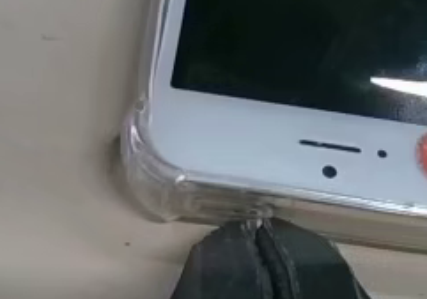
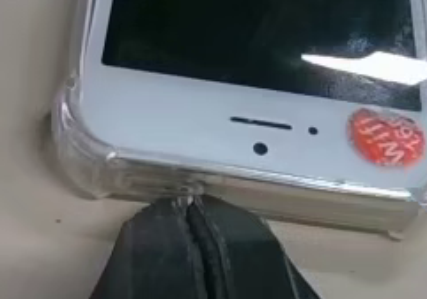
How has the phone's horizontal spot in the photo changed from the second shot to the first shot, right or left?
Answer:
right
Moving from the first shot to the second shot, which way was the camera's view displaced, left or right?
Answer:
right
